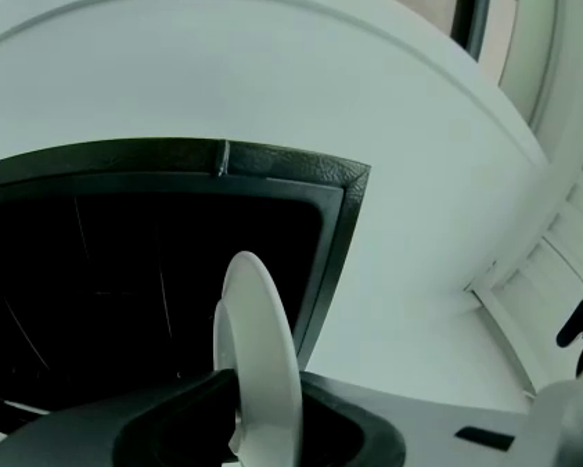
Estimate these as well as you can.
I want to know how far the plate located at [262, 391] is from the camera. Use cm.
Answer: 8.3cm.
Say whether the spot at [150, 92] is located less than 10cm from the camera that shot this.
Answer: No.
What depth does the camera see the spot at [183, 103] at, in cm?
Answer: 34.7cm.
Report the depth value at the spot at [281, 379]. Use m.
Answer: 0.078m.
